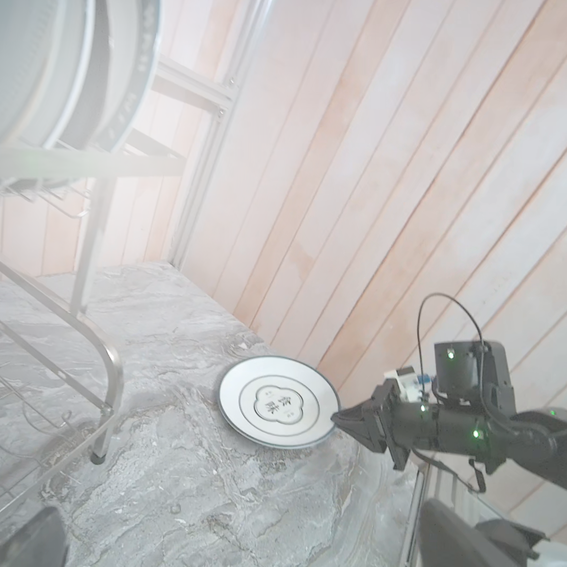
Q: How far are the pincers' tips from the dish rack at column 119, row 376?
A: 11.4 inches away.
